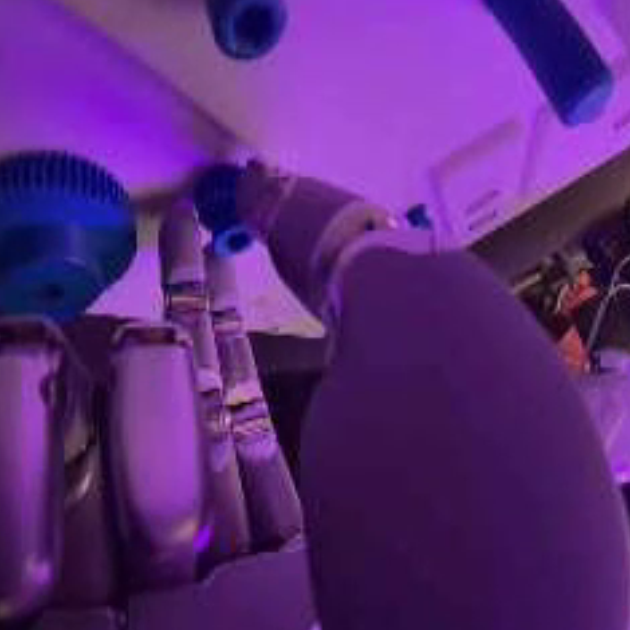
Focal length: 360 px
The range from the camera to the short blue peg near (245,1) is 0.052 metres.
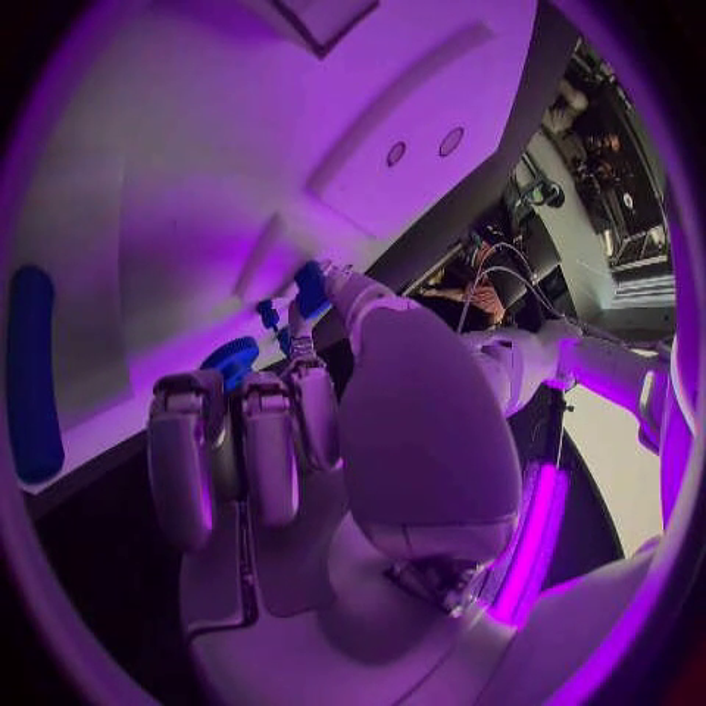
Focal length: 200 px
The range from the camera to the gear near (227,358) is 0.146 metres.
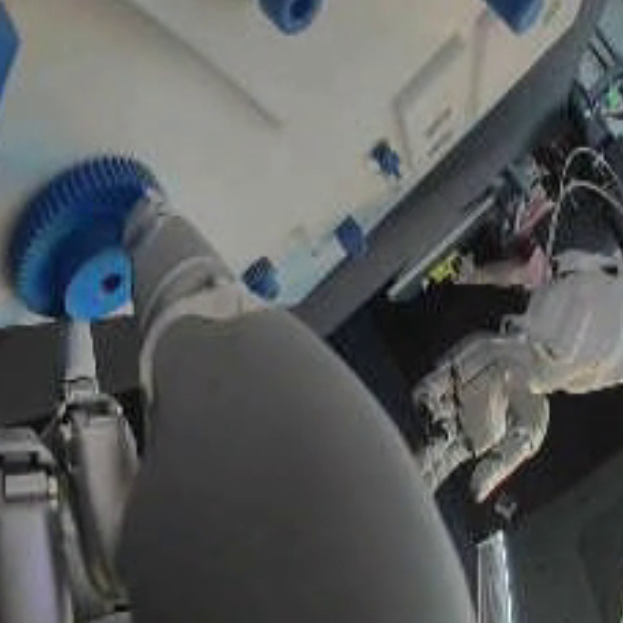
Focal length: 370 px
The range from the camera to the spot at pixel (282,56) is 0.118 metres.
